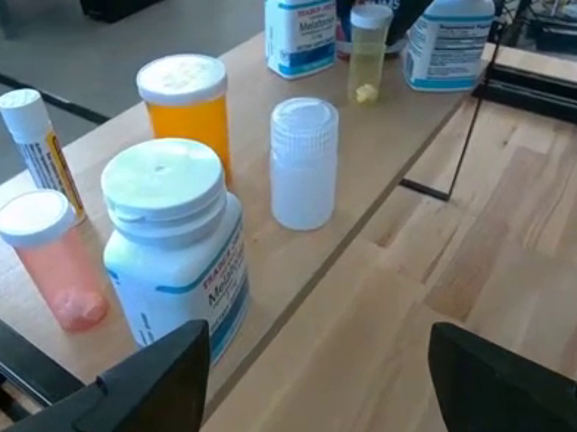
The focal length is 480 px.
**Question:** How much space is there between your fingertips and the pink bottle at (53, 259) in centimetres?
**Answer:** 12.4 cm.

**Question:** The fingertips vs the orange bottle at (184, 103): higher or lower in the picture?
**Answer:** Lower.

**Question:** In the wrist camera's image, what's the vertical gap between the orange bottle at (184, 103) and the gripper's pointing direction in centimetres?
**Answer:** 4.9 cm up.

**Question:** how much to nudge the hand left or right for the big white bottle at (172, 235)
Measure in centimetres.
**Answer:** 4.6 cm left.

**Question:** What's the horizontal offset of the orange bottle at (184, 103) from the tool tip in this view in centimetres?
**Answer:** 6.0 cm left.

